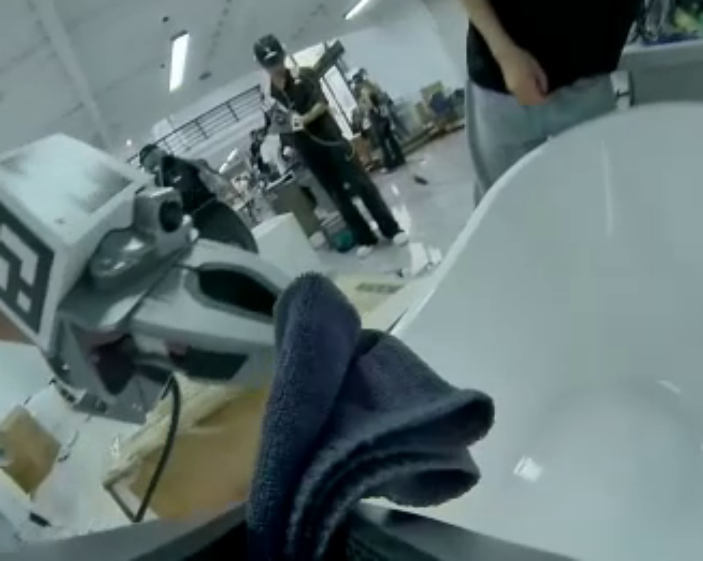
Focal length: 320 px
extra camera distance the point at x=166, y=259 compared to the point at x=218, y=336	0.9 inches
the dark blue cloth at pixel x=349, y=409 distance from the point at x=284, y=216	103.9 inches
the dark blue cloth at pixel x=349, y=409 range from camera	3.6 inches
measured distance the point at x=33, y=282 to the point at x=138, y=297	2.1 inches
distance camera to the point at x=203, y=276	6.6 inches
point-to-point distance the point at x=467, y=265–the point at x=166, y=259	23.6 inches
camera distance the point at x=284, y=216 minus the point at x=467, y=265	77.0 inches
